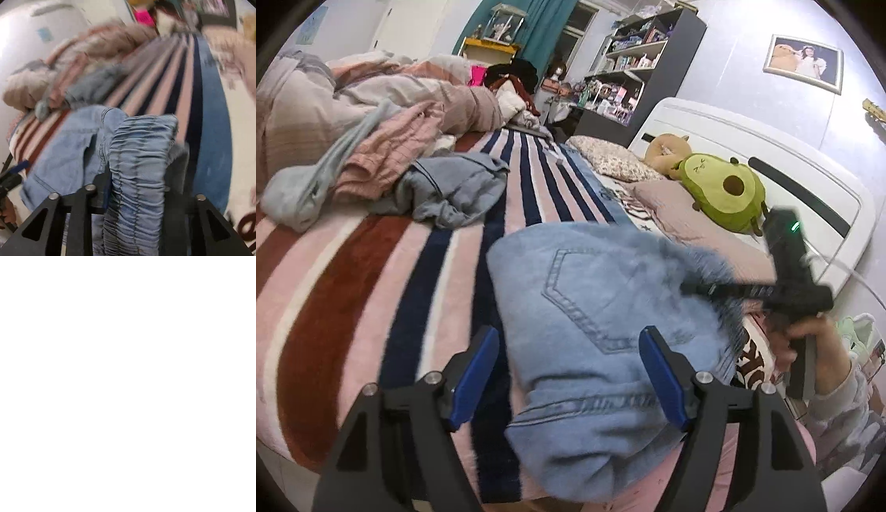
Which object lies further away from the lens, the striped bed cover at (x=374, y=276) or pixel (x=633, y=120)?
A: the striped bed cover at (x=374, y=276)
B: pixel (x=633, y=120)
B
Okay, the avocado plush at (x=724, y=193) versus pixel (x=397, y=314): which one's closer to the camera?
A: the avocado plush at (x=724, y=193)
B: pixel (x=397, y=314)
B
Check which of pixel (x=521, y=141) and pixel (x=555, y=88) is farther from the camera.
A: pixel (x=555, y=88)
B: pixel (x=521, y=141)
A
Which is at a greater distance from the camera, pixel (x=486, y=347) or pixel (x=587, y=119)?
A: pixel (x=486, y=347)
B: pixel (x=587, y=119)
B
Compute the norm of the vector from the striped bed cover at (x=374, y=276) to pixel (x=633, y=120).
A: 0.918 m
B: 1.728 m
B
